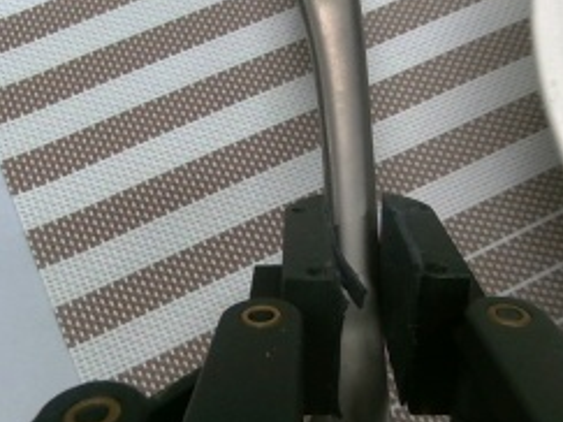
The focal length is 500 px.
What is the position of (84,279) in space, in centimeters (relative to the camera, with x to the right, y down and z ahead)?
(-5.3, 1.8, 13.6)

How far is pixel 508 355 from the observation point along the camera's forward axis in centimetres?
6.2

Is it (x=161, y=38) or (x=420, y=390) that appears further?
(x=161, y=38)

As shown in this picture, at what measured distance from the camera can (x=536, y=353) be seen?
62mm

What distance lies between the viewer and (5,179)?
144mm

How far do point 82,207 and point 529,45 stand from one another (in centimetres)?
14.0

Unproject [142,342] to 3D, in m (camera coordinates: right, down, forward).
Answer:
(-0.036, 0.034, 0.131)

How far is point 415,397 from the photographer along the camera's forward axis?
0.078 m

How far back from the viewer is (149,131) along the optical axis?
148 mm

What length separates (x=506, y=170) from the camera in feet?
0.463

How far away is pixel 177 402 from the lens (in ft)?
0.220

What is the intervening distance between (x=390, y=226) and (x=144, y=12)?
111mm

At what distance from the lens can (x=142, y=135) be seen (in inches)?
5.80

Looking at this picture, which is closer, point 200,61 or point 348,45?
point 348,45

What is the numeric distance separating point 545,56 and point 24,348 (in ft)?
0.476

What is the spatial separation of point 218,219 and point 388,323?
64 millimetres

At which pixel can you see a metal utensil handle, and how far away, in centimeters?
(339, 93), 11.1 centimeters

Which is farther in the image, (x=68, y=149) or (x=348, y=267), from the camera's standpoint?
(x=68, y=149)
